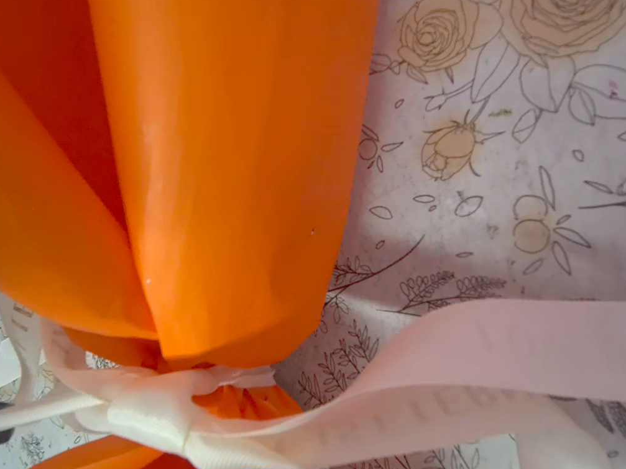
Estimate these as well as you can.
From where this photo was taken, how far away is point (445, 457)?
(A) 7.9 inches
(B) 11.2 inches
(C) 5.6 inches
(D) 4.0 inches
C
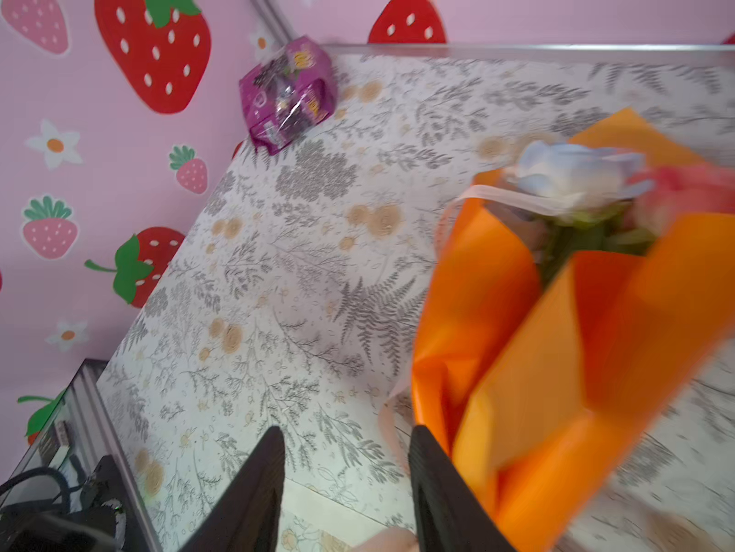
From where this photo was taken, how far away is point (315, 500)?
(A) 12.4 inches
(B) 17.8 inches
A
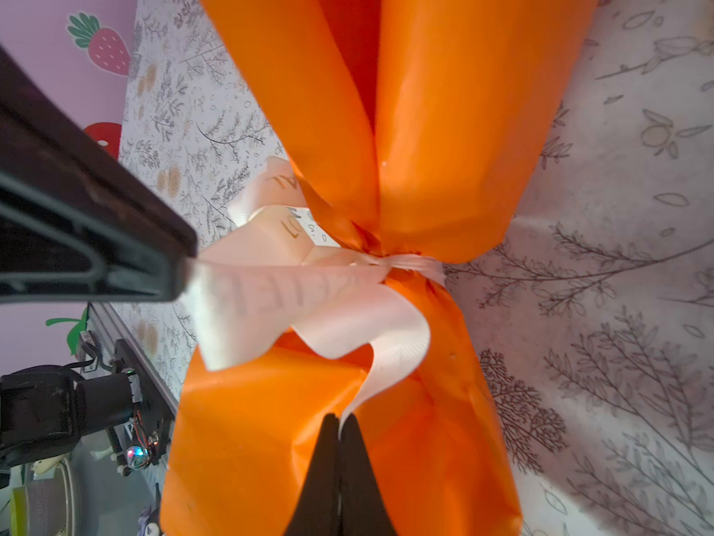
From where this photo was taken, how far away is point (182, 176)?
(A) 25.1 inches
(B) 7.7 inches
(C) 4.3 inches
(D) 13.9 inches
D
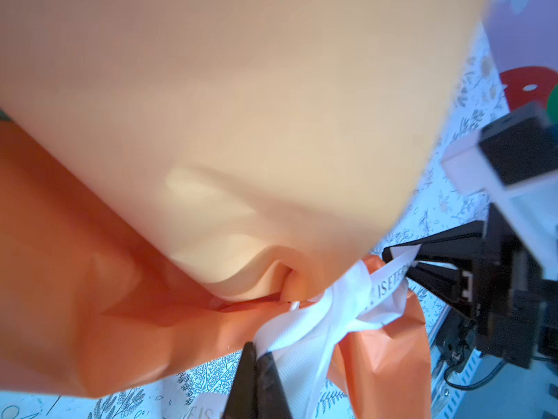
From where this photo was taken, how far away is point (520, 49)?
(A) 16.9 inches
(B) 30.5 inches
A
